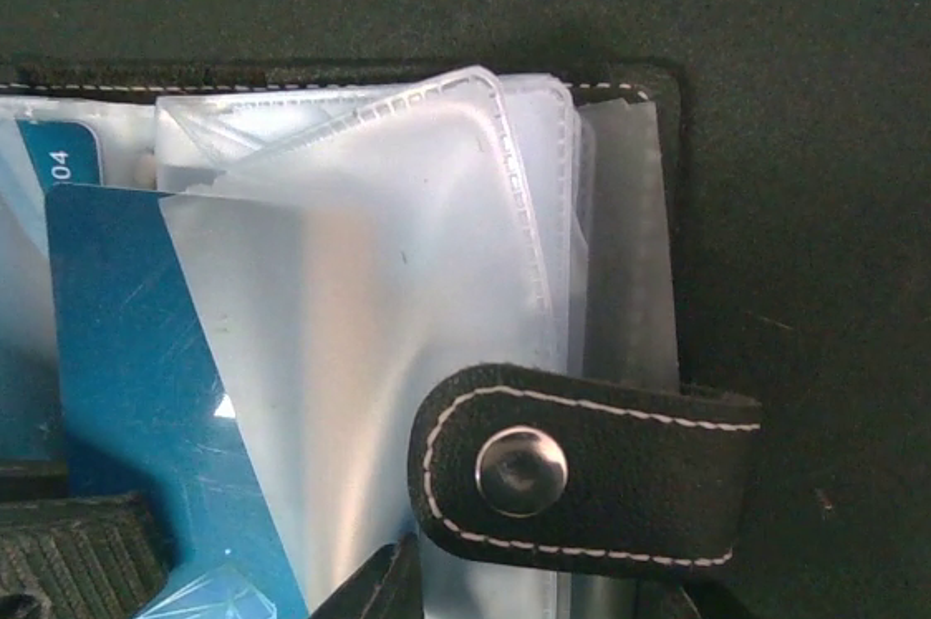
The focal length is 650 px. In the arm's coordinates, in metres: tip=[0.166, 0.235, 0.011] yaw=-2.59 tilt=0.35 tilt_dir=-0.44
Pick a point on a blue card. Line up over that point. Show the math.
Blue card: pixel (149, 424)
Where the gripper would land: (528, 576)
Gap right in the image ≈ -0.055 m
Gap up in the image ≈ 0.023 m
Image right, in the arm's axes = (cos(yaw), sin(yaw)) = (cos(-2.59), sin(-2.59)) = (-0.852, -0.524)
Image up, in the arm's axes = (-sin(yaw), cos(yaw)) = (0.524, -0.852)
Move = gap right × image right + gap up × image up = -0.055 × (-0.852, -0.524) + 0.023 × (0.524, -0.852) = (0.059, 0.009) m
New position = tip + move = (0.166, 0.235) + (0.059, 0.009) = (0.225, 0.244) m
Length of the move = √(0.059² + 0.009²) = 0.060 m
Lined up to begin with (within 0.02 m)? 0.060 ≥ 0.02, so no
